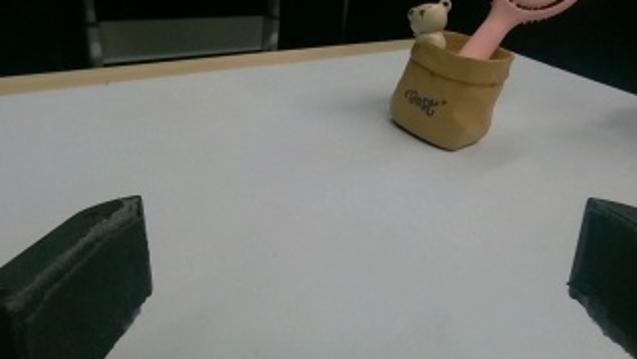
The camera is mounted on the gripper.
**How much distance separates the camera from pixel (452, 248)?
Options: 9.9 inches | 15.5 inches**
9.9 inches

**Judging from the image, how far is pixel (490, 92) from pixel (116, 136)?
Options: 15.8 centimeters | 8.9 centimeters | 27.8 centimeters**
27.8 centimeters

